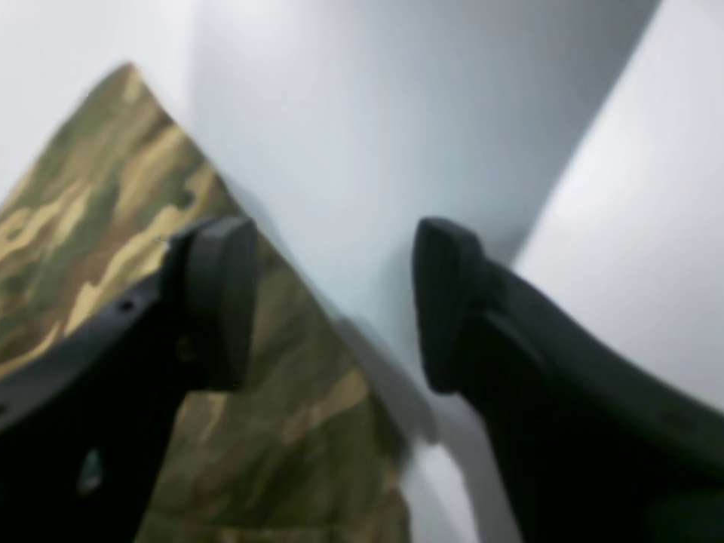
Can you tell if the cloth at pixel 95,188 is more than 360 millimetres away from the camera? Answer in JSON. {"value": false}
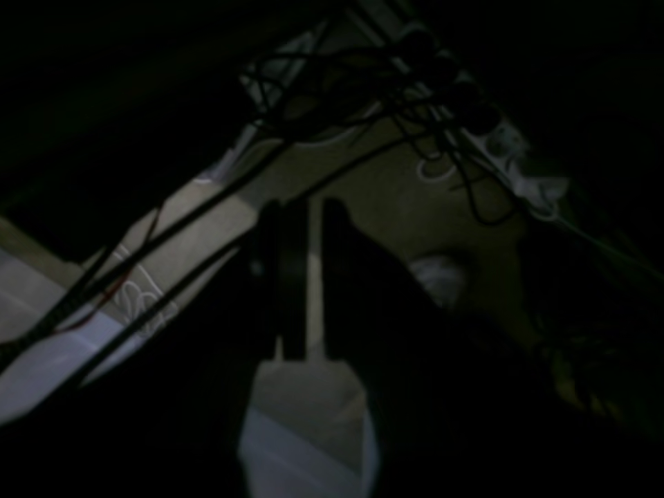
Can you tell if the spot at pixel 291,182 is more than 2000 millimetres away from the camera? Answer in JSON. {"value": false}
